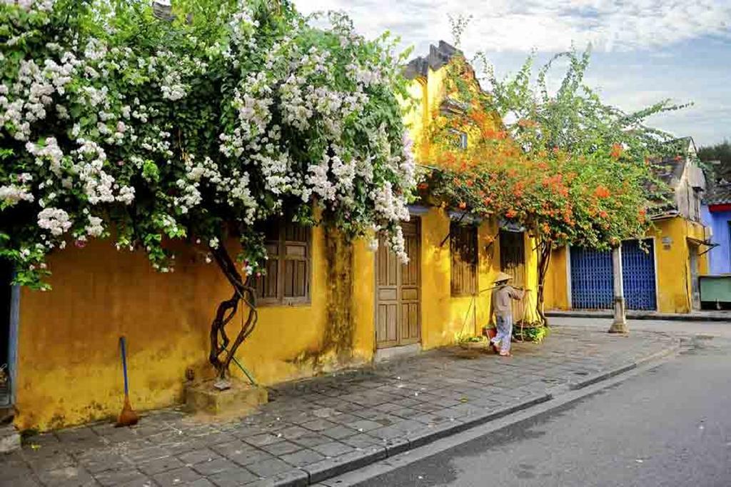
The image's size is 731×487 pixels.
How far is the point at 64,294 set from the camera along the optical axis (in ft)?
19.0

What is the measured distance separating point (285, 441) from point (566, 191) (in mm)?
7686

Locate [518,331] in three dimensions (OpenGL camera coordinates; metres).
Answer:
(3.50, -2.02, -11.99)

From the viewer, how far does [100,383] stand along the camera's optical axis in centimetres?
599

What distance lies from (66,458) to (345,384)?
3.79m

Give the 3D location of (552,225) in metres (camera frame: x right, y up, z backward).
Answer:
(3.95, 0.39, -11.09)

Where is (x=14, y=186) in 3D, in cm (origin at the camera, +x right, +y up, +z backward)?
(-277, 45, -414)

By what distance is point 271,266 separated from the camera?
25.6 feet

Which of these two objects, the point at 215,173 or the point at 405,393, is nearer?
the point at 215,173

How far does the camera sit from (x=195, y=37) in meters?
5.45

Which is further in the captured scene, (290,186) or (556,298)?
(556,298)

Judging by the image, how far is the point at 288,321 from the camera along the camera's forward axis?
784cm

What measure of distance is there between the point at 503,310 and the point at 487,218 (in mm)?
2316

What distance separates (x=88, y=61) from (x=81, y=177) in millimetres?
1152

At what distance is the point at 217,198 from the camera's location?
5508mm

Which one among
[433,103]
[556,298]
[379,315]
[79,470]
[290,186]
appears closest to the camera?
[79,470]

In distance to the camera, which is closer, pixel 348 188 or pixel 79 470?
pixel 79 470

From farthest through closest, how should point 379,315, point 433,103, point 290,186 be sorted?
point 433,103, point 379,315, point 290,186

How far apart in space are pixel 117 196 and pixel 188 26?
2161 millimetres

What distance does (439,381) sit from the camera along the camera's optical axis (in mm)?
7793

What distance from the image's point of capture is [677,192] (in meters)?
20.3

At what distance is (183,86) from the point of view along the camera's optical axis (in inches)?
203

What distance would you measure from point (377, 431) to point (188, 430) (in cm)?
200
